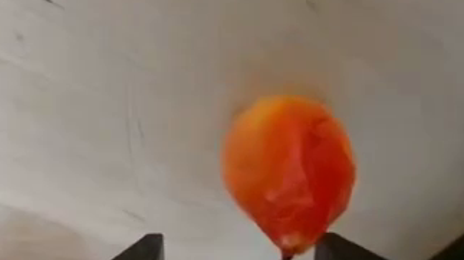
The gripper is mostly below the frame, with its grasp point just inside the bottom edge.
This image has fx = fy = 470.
**Question:** In this image, is the red-yellow oblong fruit @ (288,157) less than 5 centimeters from the tips of the fingers?
**Answer:** Yes

